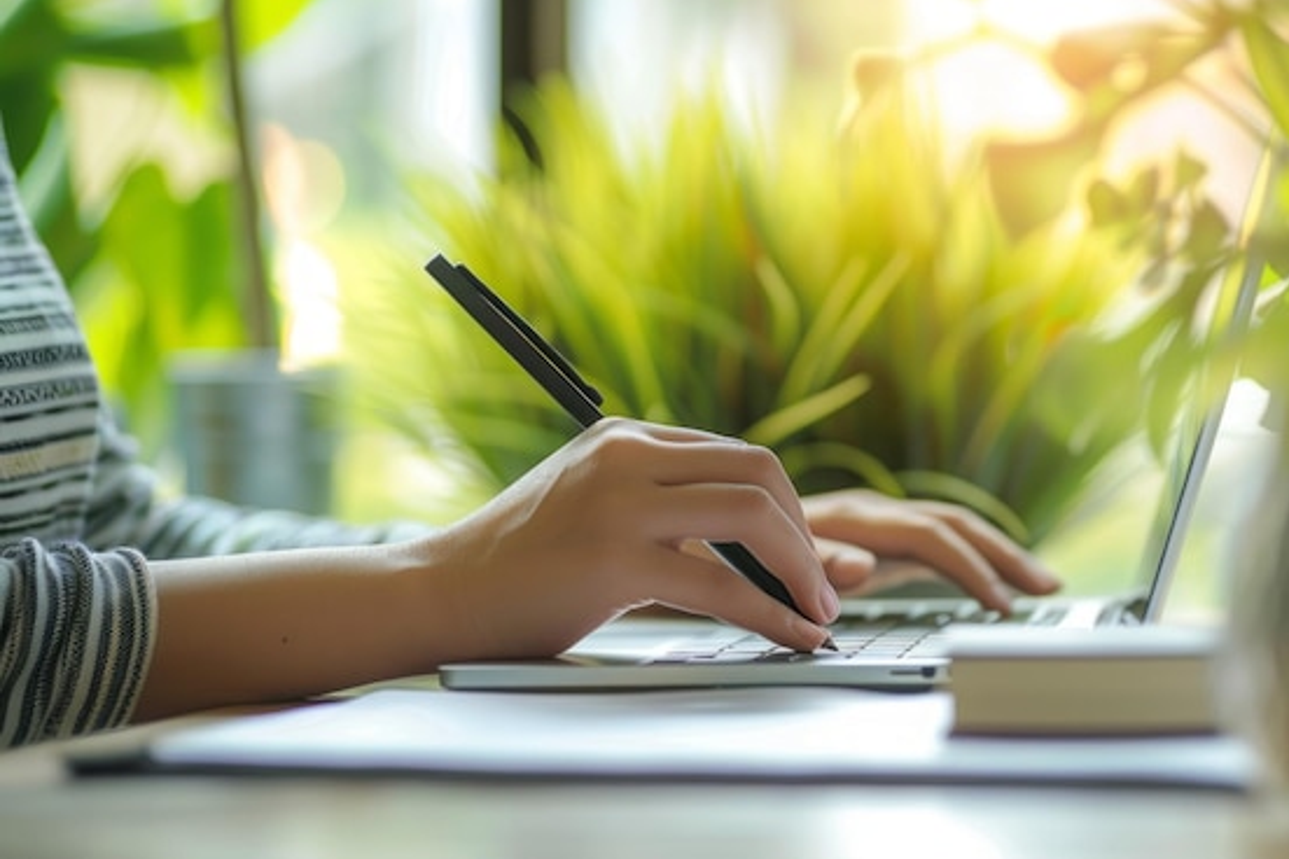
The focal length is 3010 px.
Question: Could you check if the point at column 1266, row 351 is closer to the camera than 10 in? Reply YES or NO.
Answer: NO

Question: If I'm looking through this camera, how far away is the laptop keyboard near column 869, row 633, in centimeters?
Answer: 113.4

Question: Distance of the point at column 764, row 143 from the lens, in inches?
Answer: 56.6

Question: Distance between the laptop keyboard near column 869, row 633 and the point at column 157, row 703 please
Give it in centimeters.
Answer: 27.4

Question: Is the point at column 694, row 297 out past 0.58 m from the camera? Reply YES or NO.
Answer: YES

